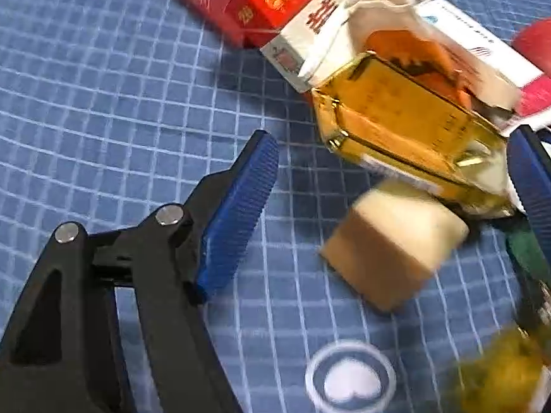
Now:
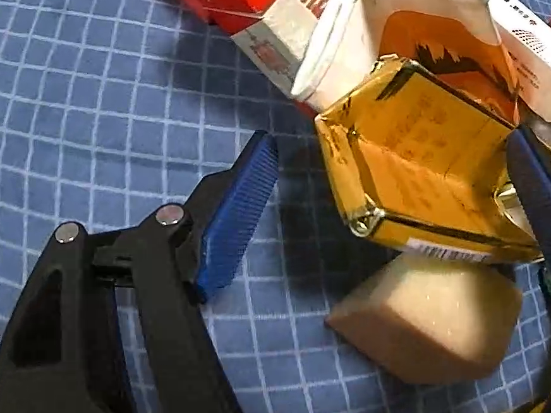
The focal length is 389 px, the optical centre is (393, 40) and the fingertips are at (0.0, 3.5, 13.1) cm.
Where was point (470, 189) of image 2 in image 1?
[423, 145]
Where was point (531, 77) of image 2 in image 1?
[477, 75]
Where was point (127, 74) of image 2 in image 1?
[184, 78]
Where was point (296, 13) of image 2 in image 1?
[302, 31]
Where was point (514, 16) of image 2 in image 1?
[476, 37]
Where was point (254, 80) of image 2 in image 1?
[276, 85]
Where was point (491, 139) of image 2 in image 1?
[439, 115]
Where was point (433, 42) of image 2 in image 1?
[402, 54]
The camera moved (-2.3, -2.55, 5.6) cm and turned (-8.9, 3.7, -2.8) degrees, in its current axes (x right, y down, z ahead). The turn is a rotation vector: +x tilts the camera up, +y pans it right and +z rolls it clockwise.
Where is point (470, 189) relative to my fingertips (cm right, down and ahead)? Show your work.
In image 1: (423, 145)
Lens distortion: large, but it mostly cancels out here
With the camera's turn undone = (423, 145) rotated by (8.9, -3.7, 2.8) degrees = (394, 83)
Parallax in y = 83 - 189 = -106 px
Pixels from centre = 83 - 40 = 43 px
Depth = (focal length * move down - pixels from centre * move ahead) / parallax = (389 * (-2.55) - 43 * 5.6) / (-106) = (-991.95 - 240.8) / (-106) = -1232.75 / (-106) = 11.6 cm
Right of the camera: about 2.5 cm
Down from the camera: about 4.7 cm
Offset = (right, down, depth) - fingertips = (2.5, 4.7, 11.6) - (0.0, 3.5, 13.1) = (2.5, 1.2, -1.5) cm
Would closing now pinch that exact spot? maybe
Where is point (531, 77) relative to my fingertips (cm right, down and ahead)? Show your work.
In image 1: (477, 75)
Lens distortion: small
With the camera's turn undone = (477, 75) rotated by (8.9, -3.7, 2.8) degrees = (451, 18)
Parallax in x = 451 - 531 = -80 px
Pixels from centre = 451 - 393 = 58 px
Depth = (focal length * move right - pixels from centre * move ahead) / parallax = (389 * (-2.3) - 58 * 5.6) / (-80) = (-894.7 - 324.8) / (-80) = -1219.5 / (-80) = 15.2 cm
Right of the camera: about 5.7 cm
Down from the camera: about 1.5 cm
Offset = (right, down, depth) - fingertips = (5.7, 1.5, 15.2) - (0.0, 3.5, 13.1) = (5.7, -2.0, 2.1) cm
Would closing now pinch that exact spot? no
